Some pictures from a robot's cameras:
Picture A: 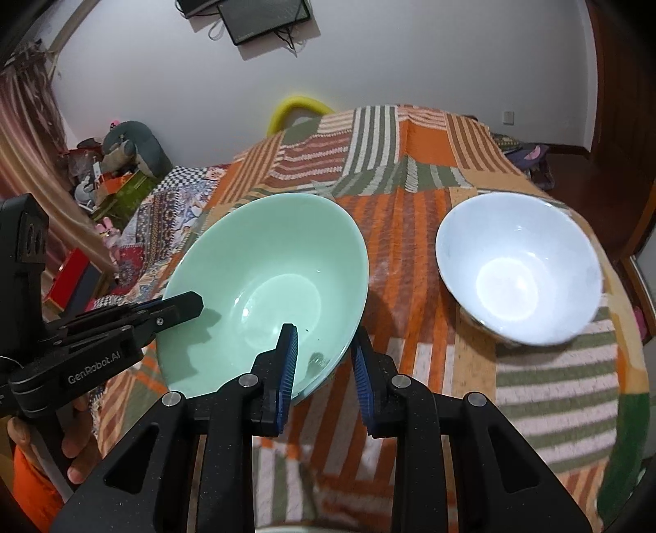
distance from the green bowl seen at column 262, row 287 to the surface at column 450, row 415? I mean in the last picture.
6.0 inches

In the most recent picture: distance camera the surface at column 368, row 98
42.3 inches

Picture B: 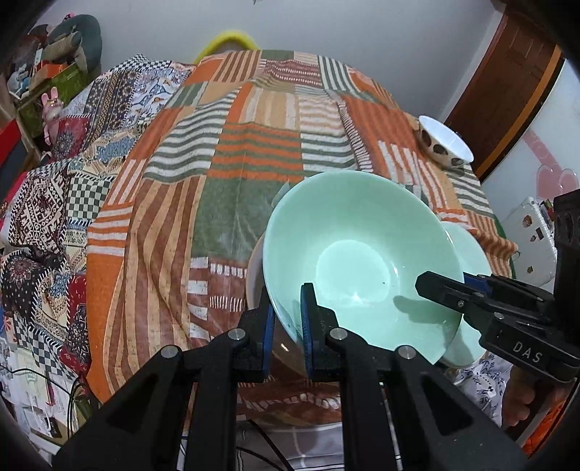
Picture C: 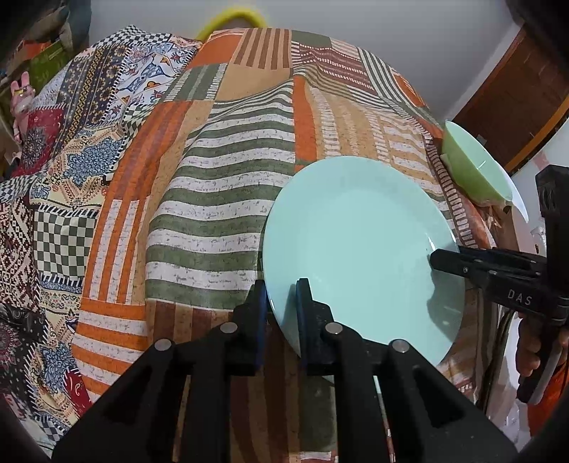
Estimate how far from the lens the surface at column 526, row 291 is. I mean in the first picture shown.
6.4 inches

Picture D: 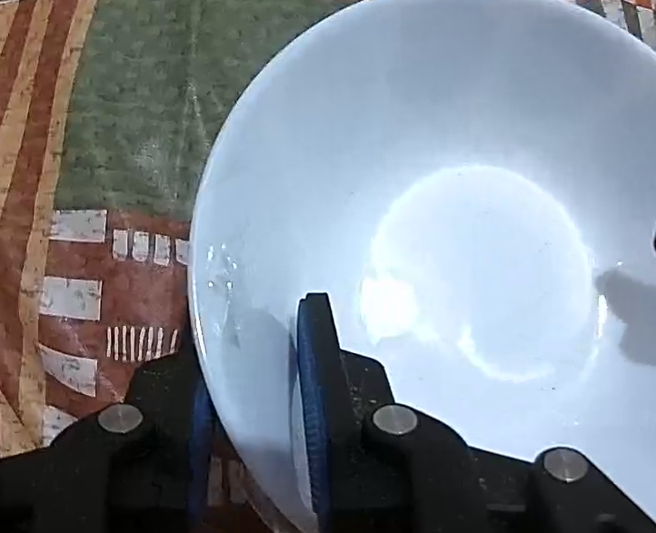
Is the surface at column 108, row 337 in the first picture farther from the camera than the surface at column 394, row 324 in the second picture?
Nope

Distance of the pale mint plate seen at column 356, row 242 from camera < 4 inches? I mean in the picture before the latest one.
Nope

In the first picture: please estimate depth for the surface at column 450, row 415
2.4 inches

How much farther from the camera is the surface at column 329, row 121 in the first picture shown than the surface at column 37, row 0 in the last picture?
14.1 inches

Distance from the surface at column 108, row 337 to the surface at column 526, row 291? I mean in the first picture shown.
11.1 inches

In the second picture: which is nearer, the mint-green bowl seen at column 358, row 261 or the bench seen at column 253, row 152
The mint-green bowl

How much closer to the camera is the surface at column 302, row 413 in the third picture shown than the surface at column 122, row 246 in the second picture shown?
4.4 inches

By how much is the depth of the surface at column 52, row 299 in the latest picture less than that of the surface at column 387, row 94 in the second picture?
19.8 inches

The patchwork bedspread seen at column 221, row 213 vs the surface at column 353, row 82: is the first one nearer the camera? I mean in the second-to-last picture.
Yep

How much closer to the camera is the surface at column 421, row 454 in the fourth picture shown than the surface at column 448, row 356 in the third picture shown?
1.9 inches

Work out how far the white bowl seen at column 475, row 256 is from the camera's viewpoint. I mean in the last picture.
6.0 inches

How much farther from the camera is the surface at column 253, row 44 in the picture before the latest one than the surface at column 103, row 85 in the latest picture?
7.4 inches

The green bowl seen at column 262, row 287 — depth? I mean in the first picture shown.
7.3 inches

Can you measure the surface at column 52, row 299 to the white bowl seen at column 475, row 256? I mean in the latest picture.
4.8 inches

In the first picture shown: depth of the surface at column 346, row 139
19.0 inches

